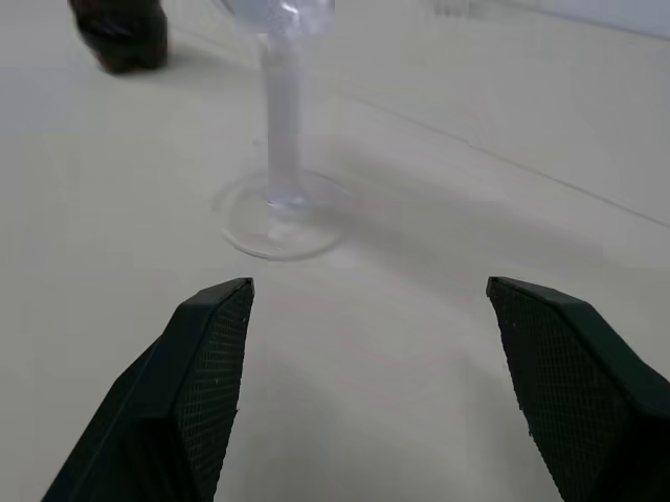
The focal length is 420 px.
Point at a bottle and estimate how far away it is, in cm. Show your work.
Pixel: (124, 31)
Endpoints: (82, 37), (166, 37)
Apparent span = 166 - 82 = 84 px
Physical span ≈ 5.8 cm
Distance from the camera = focal length · physical span / apparent span = 420 · 5.8 / 84 = 29.0 cm
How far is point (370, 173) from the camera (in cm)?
23.5
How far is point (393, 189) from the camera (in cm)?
22.5
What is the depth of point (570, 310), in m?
0.074
